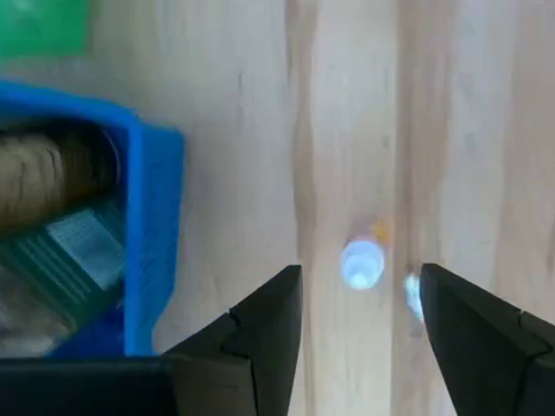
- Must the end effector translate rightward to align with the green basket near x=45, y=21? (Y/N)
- N.
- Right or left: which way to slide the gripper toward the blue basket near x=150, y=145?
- Confirmed: left.
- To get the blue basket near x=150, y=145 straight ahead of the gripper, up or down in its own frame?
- Move the gripper up.
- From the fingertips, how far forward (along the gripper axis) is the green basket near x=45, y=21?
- Estimated 7.6 cm.
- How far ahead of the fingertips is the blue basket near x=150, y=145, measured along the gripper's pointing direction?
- That'd be 4.3 cm.
